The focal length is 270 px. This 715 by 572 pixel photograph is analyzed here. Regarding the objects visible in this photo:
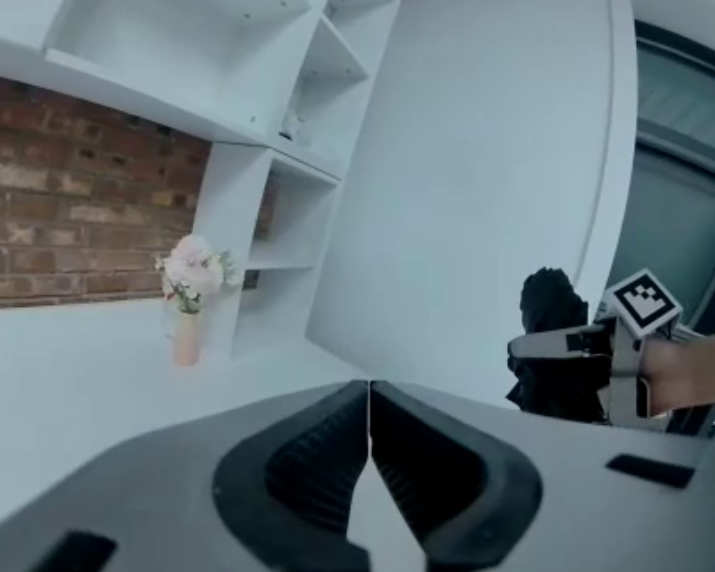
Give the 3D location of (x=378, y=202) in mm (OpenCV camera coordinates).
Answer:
(79, -321, 1008)

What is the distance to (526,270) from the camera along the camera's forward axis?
79.8 cm

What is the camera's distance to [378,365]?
107.4 centimetres

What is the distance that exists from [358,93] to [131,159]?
622 mm

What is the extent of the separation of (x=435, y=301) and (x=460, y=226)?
28.0cm

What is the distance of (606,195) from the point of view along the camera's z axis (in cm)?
64.5

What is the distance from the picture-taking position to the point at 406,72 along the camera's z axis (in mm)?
893

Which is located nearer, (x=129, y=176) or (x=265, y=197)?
(x=129, y=176)

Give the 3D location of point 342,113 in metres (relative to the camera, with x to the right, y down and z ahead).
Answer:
(-0.046, -0.496, 0.684)

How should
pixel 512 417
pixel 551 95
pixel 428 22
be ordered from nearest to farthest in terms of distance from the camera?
pixel 512 417
pixel 551 95
pixel 428 22

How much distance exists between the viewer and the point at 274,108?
0.450 meters

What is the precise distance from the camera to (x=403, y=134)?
93.3 cm

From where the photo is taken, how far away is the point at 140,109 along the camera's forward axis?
0.355 metres

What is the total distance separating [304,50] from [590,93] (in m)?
0.954

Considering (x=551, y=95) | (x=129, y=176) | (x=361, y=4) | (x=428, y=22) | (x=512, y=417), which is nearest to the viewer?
(x=512, y=417)

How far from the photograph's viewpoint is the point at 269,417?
82 mm

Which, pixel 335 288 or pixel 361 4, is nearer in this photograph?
pixel 361 4

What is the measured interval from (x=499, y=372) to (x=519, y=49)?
1.201 metres

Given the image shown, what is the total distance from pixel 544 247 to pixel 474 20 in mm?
959

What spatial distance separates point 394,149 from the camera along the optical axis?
0.954m

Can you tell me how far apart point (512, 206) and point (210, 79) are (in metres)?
0.950

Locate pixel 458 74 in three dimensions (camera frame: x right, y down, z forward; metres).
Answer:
(0.386, -0.799, 0.803)

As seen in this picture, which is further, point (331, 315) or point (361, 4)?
point (331, 315)
